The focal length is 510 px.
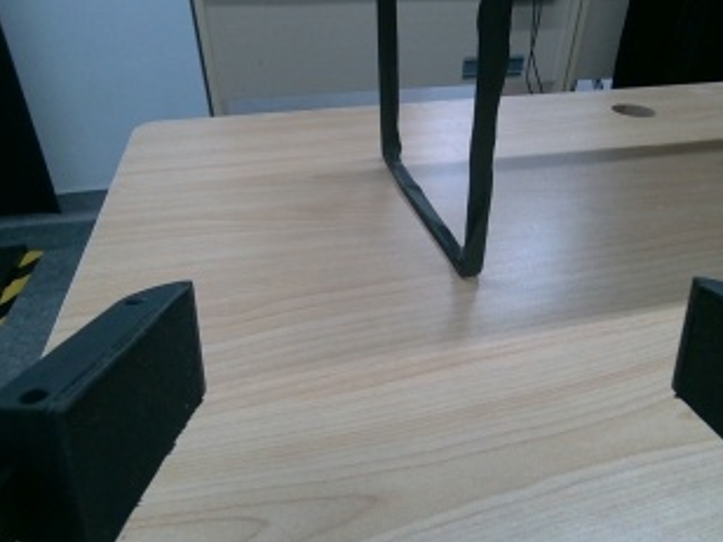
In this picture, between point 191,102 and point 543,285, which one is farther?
point 191,102

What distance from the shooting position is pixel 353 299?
0.962 ft

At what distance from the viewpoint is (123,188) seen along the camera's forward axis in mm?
427

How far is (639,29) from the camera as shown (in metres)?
1.499

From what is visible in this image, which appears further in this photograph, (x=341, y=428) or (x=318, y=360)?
(x=318, y=360)

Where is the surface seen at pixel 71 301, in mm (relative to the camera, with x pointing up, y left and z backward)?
(-17, 164, -295)

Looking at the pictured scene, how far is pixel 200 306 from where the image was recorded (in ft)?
0.949

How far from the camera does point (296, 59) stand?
5.163 ft

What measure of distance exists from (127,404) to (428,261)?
0.878 feet

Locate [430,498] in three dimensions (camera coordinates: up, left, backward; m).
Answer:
(-0.084, -0.026, -0.188)

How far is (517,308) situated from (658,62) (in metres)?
1.651

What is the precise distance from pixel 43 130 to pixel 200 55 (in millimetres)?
510

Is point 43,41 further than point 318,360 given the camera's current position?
Yes

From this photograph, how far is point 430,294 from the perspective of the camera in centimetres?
29.7

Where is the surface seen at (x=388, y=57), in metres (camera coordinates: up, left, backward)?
(0.177, -0.023, -0.421)

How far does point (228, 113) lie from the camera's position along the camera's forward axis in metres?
1.612

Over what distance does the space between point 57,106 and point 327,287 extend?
5.038ft

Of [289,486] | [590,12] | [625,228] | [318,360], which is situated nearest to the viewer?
[289,486]

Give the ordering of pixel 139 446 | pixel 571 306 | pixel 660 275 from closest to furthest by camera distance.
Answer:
pixel 139 446, pixel 571 306, pixel 660 275

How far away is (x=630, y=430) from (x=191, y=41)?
61.98 inches

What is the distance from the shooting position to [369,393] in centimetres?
23.3

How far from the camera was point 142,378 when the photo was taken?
74 millimetres

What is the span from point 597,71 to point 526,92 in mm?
280
